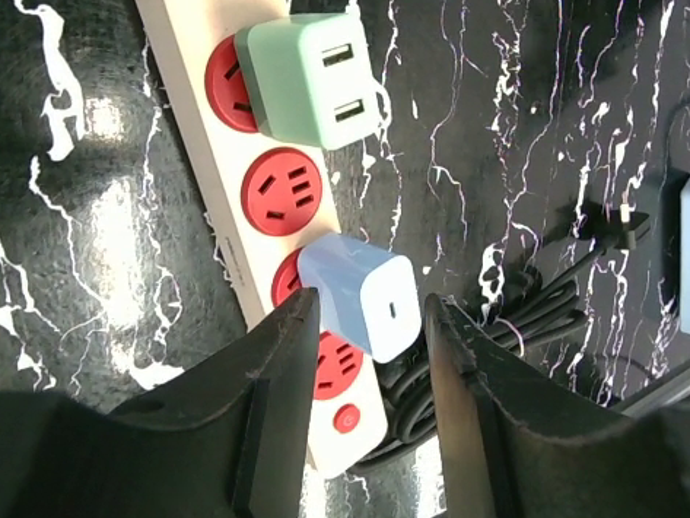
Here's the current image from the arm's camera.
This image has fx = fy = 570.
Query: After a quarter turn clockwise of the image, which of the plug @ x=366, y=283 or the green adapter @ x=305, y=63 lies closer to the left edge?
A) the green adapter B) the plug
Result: B)
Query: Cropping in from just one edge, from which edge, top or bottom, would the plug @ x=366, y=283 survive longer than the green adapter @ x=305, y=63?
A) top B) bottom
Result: A)
